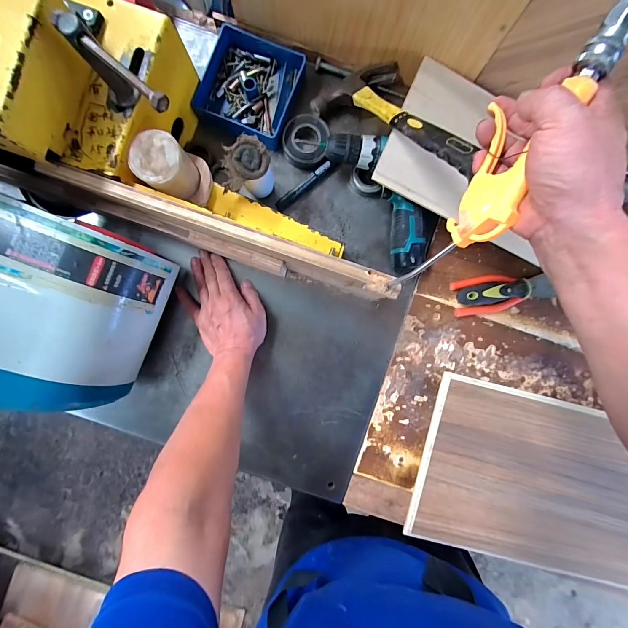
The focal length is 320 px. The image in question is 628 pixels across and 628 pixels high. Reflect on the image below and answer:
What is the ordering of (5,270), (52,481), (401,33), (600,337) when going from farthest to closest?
(52,481) > (401,33) > (5,270) > (600,337)

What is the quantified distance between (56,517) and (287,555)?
1308 mm

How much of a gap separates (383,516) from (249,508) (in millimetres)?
1006

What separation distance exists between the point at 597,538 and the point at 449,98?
73.2cm

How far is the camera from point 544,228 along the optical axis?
24.6 centimetres

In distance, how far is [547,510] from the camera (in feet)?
1.771

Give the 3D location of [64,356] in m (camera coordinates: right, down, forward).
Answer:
(-0.298, 0.051, 0.385)

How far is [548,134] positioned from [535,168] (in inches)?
0.85

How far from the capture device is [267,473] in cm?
53.0

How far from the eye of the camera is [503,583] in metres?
1.420

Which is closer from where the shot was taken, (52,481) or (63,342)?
(63,342)

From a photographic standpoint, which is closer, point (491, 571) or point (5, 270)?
point (5, 270)

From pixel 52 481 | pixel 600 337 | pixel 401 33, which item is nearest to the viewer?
pixel 600 337

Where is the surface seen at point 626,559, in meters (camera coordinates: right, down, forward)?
(0.513, 0.403, 0.528)

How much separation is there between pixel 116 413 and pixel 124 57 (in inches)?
19.27

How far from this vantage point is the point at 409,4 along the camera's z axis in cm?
39.5

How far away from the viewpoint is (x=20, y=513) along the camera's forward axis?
1312 millimetres

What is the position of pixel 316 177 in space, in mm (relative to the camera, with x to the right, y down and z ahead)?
(4, -218, 511)

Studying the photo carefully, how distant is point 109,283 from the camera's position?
1.305 feet

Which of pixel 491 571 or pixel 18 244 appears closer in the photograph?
pixel 18 244

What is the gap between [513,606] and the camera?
1.432m

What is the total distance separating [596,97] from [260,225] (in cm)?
37.4

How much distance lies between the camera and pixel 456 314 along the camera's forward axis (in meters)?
0.520
